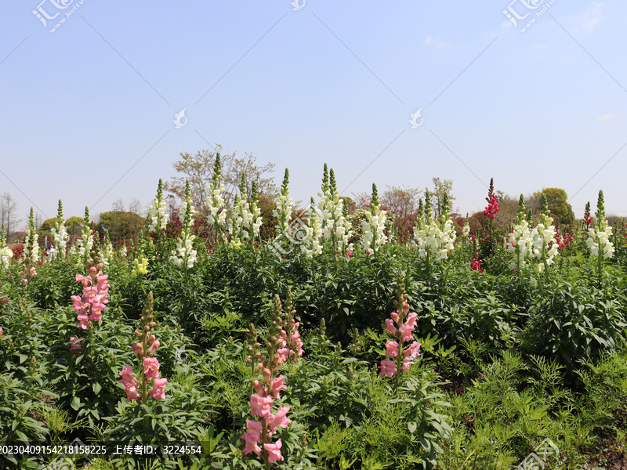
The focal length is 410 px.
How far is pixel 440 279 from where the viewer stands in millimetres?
5744

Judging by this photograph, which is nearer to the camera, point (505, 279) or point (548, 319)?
point (548, 319)

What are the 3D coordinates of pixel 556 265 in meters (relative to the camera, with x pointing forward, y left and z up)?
(6.82, -3.94, -0.50)

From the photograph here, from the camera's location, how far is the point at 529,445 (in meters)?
3.78

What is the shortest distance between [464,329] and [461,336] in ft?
0.33

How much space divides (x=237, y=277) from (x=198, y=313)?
84cm

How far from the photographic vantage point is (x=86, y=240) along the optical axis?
8795 mm

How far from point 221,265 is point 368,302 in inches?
102

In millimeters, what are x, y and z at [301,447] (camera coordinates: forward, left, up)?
(2864, 86, -1482)

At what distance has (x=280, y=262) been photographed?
6454 millimetres

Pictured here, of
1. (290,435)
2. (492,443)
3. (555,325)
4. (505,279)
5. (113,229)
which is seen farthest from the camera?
(113,229)

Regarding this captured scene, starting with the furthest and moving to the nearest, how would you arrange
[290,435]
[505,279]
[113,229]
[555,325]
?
[113,229]
[505,279]
[555,325]
[290,435]

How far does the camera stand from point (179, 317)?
18.2 ft

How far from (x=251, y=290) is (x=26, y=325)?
2.78 metres

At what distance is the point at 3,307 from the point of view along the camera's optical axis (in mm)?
5150

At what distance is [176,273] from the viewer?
6.74 meters

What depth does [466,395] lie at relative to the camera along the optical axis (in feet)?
13.7

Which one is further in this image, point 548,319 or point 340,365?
point 548,319

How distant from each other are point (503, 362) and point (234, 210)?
5114 millimetres

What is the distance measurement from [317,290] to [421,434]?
3.04 m

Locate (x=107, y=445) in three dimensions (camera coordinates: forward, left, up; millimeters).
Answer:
(3116, 1585, -1621)

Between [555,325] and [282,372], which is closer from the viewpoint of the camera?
[282,372]

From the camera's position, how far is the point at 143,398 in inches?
123
